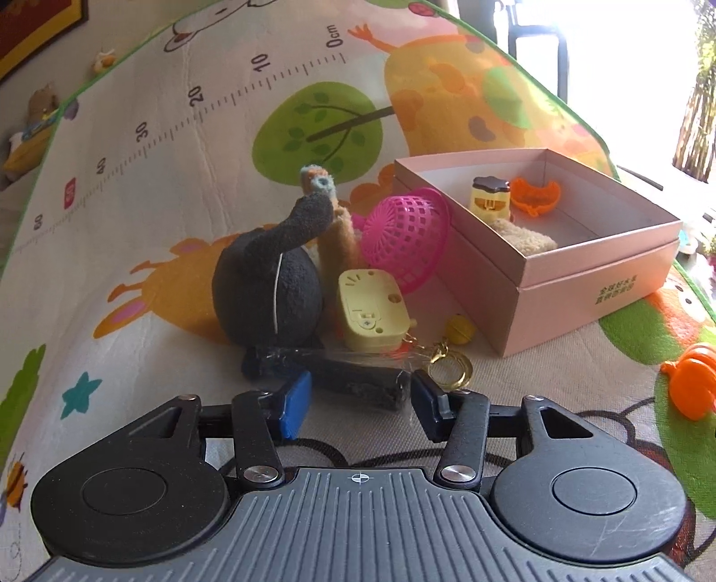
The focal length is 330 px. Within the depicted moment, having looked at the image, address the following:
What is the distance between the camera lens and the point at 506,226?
263mm

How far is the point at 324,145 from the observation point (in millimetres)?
371

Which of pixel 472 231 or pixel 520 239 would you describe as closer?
pixel 472 231

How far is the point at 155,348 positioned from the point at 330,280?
13.8cm

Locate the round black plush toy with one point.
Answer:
(264, 291)

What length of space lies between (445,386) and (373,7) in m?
0.499

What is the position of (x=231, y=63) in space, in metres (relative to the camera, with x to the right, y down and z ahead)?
(-0.175, -0.318, 0.351)

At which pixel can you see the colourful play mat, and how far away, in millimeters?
(179, 179), 373 millimeters

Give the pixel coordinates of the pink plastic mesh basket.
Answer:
[405, 235]

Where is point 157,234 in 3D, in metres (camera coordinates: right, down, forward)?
(-0.267, -0.081, 0.379)

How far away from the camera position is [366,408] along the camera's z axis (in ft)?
0.552

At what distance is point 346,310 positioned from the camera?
0.618 ft

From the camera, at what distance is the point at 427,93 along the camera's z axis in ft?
1.184

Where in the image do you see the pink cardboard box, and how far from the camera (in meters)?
(595,273), 0.159 meters

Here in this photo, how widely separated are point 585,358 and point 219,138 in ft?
1.453

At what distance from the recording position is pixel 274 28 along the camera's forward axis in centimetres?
34.9

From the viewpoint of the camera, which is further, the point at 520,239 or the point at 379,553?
the point at 520,239

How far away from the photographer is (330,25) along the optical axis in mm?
348

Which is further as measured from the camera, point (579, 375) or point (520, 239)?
point (520, 239)

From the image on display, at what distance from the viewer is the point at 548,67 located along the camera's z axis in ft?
6.366

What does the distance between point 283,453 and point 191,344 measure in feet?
0.362
